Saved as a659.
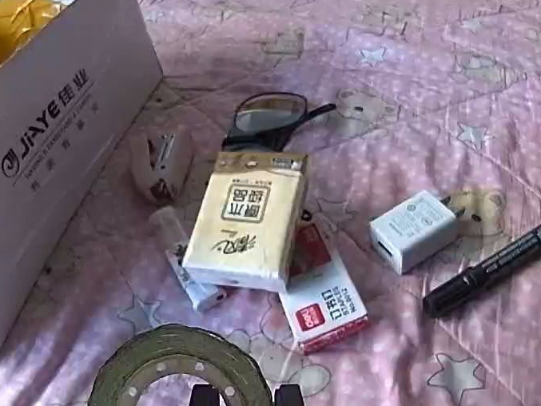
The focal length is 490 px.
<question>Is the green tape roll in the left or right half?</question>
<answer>left</answer>
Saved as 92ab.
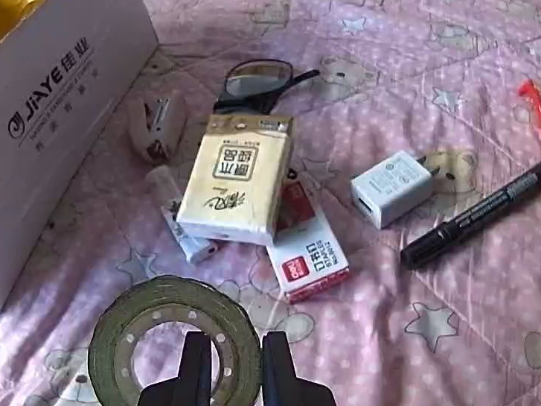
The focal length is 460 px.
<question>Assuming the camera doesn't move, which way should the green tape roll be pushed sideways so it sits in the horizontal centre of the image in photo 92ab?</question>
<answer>right</answer>
